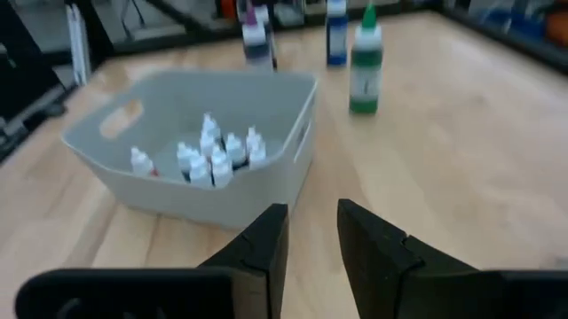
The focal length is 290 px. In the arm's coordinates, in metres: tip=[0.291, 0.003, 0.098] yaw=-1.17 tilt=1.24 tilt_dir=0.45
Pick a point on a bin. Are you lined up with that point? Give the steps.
Bin: at (293, 146)
Spot straight below the gripper: below the image
Error right in the image ≈ -0.011 m
Error up in the image ≈ 0.096 m
Image right, in the arm's axes = (cos(yaw), sin(yaw)) = (cos(-1.17), sin(-1.17)) = (0.390, -0.921)
Image up, in the arm's axes = (-sin(yaw), cos(yaw)) = (0.921, 0.390)
Move = error right × image right + error up × image up = -0.011 × (0.390, -0.921) + 0.096 × (0.921, 0.390) = (0.084, 0.048) m
Target = tip + move = (0.291, 0.003) + (0.084, 0.048) = (0.375, 0.051) m
Length of the move = √(0.084² + 0.048²) = 0.097 m
Lined up (within 0.02 m)? 0.097 ≥ 0.02, so no
